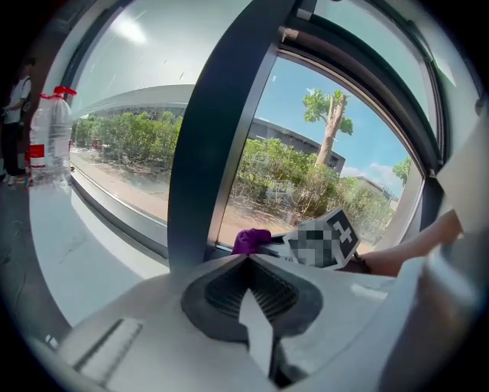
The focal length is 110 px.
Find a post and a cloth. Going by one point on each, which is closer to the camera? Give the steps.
Post: pixel (221, 130), depth ≈ 12.1 cm
Cloth: pixel (250, 240), depth ≈ 24.2 cm
Compare the depths: 12.1 < 24.2
Closer: post
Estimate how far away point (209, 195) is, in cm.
14.6
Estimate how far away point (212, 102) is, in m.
0.110
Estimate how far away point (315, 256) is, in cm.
12.6
